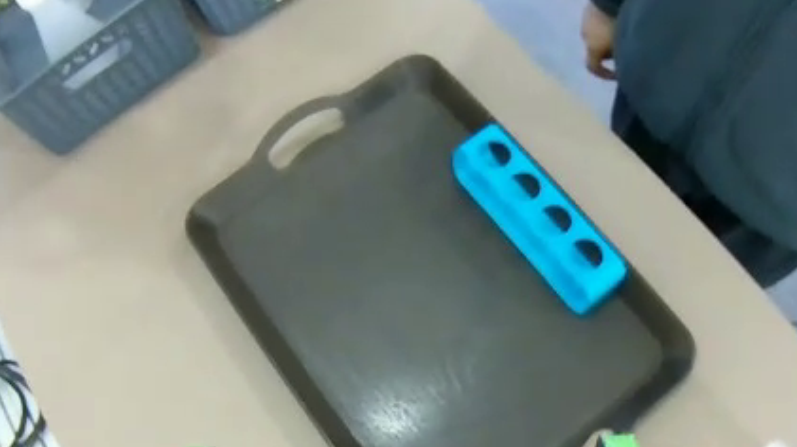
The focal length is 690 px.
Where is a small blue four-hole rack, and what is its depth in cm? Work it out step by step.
Position in the image: (540, 218)
Opposite edges: (465, 139), (608, 296)
Apparent span = sqrt((608 - 465)^2 + (296 - 139)^2) = 212 px
Real span ≈ 17.5 cm
Depth = focal length * real span / apparent span = 690 * 17.5 / 212 = 57.0 cm
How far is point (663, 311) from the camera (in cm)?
53.9
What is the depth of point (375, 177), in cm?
63.3
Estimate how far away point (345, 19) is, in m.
0.705
